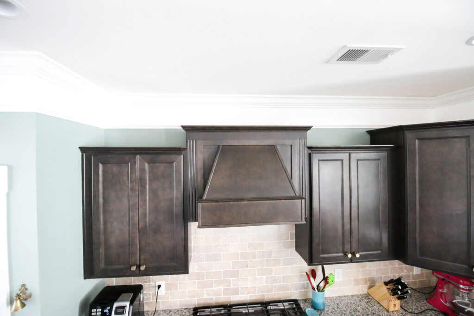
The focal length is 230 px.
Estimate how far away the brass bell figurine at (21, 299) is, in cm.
116.9
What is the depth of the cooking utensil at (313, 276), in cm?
210.9
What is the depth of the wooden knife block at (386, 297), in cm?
204.1
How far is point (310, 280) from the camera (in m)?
2.070
